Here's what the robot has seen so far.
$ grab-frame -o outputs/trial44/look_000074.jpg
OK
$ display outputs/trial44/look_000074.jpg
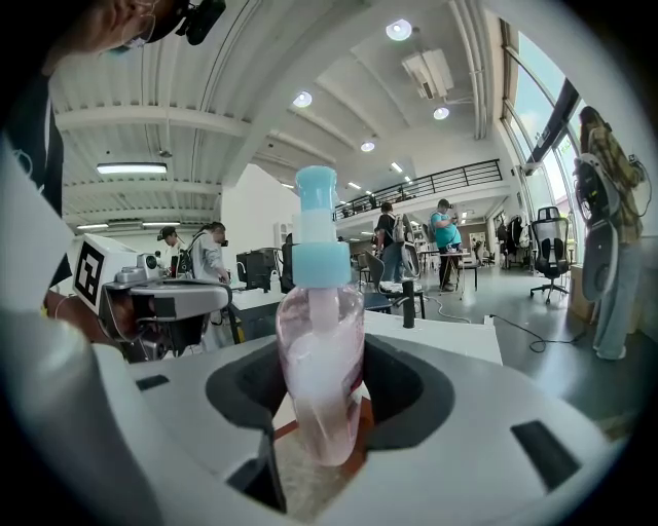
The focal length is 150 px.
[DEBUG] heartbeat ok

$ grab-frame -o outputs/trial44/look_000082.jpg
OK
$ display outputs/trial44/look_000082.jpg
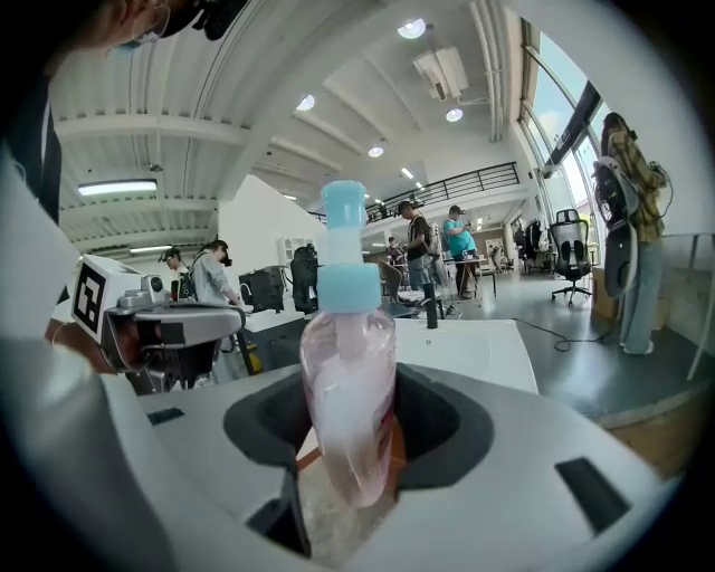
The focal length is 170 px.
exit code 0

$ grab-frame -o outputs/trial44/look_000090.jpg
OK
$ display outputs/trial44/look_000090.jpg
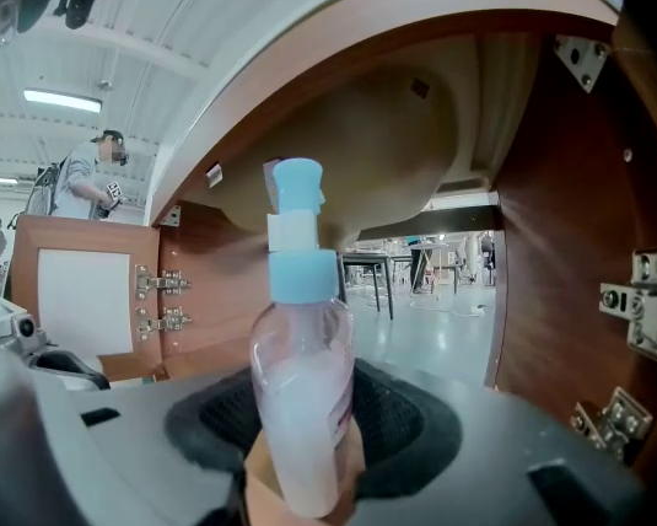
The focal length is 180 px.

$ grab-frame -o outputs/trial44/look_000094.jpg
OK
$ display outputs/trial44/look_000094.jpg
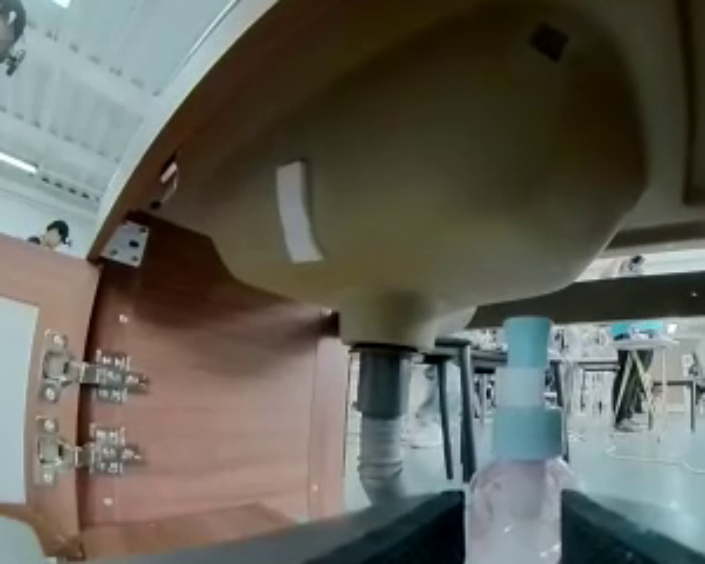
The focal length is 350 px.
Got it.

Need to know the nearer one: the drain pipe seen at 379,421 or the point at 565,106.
point at 565,106
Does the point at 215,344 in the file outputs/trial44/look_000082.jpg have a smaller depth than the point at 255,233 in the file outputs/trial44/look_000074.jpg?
Yes
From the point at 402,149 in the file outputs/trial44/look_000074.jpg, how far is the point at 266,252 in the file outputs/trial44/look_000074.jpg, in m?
6.40
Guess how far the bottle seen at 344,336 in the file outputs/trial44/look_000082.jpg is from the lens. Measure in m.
0.06
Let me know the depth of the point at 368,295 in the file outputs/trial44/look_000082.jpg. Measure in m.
0.06
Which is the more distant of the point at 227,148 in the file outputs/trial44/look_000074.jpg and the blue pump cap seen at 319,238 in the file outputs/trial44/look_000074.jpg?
point at 227,148 in the file outputs/trial44/look_000074.jpg
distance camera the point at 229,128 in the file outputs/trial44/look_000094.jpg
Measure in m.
0.26
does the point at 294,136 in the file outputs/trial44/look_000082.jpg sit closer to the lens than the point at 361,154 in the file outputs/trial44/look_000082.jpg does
Yes
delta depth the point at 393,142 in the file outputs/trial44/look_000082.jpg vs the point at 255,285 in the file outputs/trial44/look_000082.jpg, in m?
2.93
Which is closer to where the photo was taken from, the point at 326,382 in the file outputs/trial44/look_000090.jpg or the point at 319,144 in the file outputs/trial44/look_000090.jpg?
point at 326,382 in the file outputs/trial44/look_000090.jpg
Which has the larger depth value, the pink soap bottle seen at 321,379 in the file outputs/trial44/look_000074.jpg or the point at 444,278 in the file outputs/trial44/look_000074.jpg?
point at 444,278 in the file outputs/trial44/look_000074.jpg
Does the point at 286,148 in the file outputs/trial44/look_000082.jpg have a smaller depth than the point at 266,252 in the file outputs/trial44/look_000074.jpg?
No
